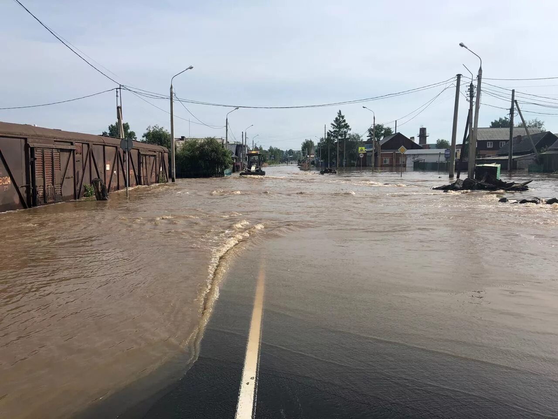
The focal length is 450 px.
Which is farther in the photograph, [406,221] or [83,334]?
[406,221]

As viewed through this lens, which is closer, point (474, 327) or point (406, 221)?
point (474, 327)

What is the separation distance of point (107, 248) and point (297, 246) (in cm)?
357

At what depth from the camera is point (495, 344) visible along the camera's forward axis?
4.06 metres

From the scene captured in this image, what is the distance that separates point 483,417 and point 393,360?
89 cm

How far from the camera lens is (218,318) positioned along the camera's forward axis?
466 cm

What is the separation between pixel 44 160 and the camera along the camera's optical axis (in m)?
15.2

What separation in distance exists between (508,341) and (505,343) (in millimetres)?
71

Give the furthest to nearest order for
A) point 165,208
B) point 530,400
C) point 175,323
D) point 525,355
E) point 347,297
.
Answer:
1. point 165,208
2. point 347,297
3. point 175,323
4. point 525,355
5. point 530,400

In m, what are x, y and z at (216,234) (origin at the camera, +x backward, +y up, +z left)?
(-10.12, -0.55, 1.39)

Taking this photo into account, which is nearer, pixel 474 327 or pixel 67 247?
pixel 474 327

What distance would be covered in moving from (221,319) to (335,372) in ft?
5.08

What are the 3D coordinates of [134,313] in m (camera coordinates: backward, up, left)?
(-4.84, -1.11, 1.56)

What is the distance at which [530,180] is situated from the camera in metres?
23.6

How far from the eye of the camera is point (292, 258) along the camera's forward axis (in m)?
7.66

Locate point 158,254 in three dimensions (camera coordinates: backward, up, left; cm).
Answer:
(-786, -78, 209)

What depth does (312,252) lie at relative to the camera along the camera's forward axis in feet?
26.8

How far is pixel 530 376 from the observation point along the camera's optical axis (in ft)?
11.3

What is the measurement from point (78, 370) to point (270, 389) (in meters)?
1.53

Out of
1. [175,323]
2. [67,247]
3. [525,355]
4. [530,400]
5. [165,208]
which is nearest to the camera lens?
[530,400]

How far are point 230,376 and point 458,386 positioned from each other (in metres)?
1.67

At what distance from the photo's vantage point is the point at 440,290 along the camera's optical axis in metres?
5.73

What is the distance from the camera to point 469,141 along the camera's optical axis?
31.8 m
